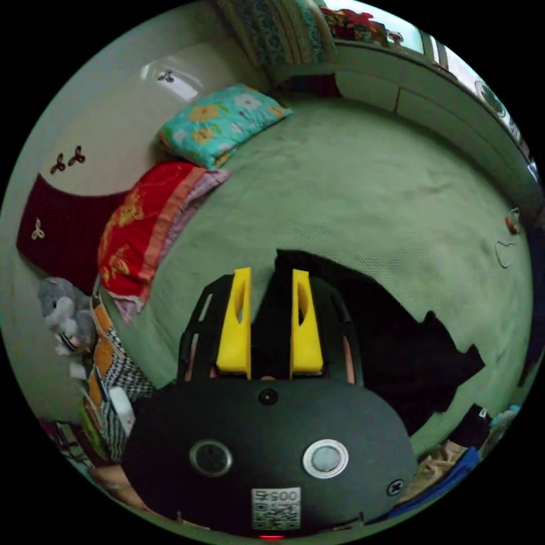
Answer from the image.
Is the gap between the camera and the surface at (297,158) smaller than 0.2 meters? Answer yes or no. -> no
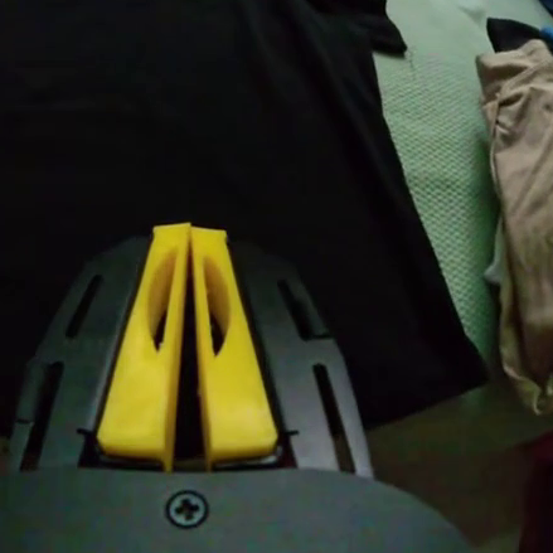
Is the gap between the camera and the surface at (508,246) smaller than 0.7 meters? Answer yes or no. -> yes
